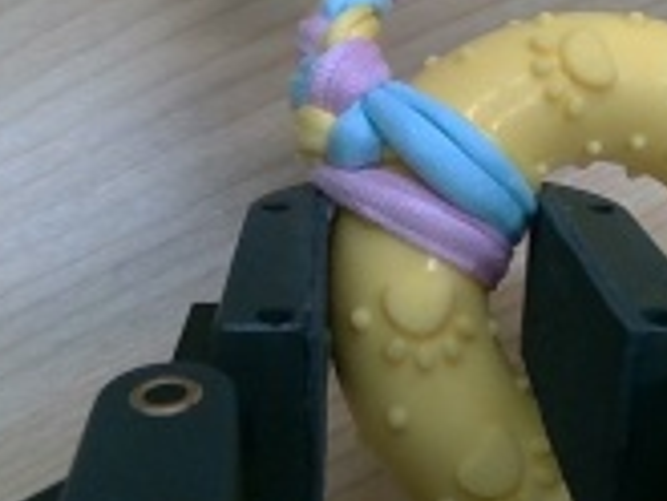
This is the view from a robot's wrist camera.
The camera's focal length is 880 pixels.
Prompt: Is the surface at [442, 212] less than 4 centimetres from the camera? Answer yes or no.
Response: no

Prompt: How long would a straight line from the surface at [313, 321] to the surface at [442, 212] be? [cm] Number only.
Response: 2.4

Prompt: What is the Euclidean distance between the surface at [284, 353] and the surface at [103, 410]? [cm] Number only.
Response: 1.6

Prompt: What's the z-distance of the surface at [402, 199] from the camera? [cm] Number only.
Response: 9.6

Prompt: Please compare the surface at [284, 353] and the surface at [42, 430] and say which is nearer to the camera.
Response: surface at [284, 353]

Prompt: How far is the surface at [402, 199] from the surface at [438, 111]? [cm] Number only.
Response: 1.0

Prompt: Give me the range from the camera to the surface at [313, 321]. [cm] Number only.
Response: 7.8

